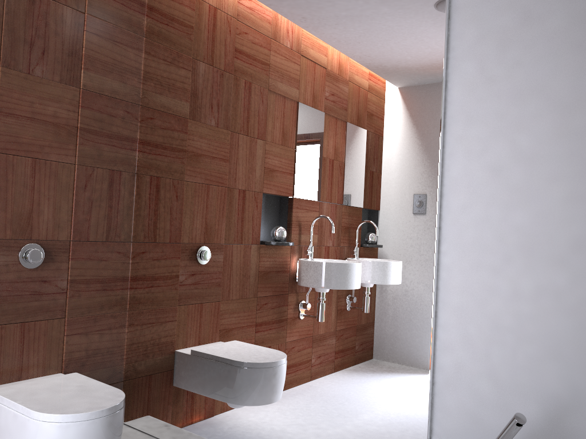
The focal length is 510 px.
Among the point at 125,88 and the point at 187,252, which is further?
the point at 125,88

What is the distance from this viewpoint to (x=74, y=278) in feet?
6.92

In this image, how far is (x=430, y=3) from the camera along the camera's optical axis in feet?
5.04

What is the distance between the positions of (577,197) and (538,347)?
1.32 ft

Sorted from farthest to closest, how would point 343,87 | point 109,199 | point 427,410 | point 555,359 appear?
1. point 109,199
2. point 343,87
3. point 427,410
4. point 555,359

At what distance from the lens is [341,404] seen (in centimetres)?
164

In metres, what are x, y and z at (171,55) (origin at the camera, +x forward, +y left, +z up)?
(2.24, 0.54, 0.73)

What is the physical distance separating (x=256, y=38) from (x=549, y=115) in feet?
3.61

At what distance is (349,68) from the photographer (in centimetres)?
169

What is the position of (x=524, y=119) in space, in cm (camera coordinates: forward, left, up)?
(138, -63, 27)

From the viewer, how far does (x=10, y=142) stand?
1895 mm

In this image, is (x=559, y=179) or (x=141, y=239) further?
(x=141, y=239)

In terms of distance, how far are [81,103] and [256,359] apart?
1272 mm

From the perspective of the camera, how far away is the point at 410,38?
1.57 metres

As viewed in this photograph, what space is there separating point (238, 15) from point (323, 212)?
89cm

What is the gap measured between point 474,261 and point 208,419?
121 centimetres

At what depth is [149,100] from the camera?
7.59 ft

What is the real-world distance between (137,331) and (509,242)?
1.62m

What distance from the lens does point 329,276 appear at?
1693mm

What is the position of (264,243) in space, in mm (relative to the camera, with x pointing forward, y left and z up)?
(1867, 104, -89)

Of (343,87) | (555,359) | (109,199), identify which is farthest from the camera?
(109,199)

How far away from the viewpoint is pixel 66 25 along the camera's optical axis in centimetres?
206

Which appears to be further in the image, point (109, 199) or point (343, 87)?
point (109, 199)
